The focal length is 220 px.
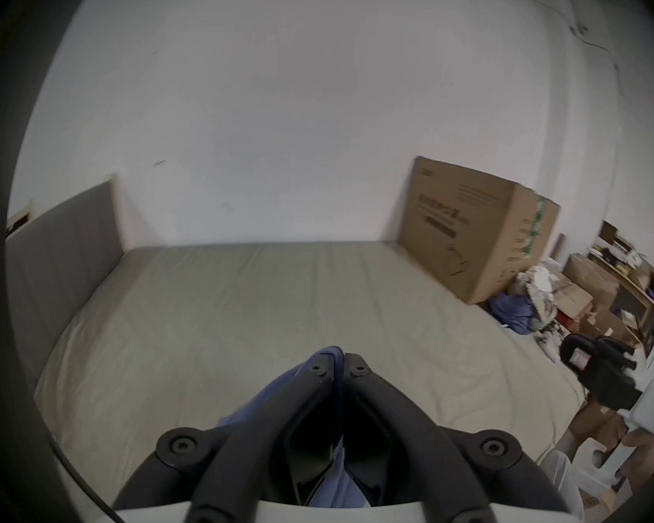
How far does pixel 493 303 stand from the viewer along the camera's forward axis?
726mm

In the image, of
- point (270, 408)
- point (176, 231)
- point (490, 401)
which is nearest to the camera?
point (270, 408)

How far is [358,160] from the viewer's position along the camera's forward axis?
3.219 ft

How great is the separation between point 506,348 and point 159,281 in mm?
1232

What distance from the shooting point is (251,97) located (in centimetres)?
72.8

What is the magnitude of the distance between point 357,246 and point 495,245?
2.132ft

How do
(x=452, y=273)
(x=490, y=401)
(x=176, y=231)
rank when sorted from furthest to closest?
(x=176, y=231), (x=452, y=273), (x=490, y=401)

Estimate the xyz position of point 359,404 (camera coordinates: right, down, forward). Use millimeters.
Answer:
(12, 55, 73)

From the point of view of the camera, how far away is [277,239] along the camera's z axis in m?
1.082

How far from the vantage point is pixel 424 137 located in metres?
0.977

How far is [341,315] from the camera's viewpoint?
0.650 meters

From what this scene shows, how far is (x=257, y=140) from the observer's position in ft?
2.730

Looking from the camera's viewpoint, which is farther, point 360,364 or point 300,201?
point 300,201

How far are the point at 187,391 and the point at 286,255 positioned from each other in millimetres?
676

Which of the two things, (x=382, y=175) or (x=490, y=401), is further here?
(x=382, y=175)

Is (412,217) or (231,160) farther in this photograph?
(412,217)

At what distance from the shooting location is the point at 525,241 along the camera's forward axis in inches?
25.90

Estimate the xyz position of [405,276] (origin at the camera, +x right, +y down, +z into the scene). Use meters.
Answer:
(0.329, 0.066, 0.892)

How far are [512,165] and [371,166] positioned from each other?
1231 mm

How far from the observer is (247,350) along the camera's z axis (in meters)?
0.499

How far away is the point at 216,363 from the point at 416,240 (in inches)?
40.05

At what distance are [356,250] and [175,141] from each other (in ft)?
3.252

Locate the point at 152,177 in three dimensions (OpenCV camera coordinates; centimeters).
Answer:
(-80.3, -37.8, 76.6)
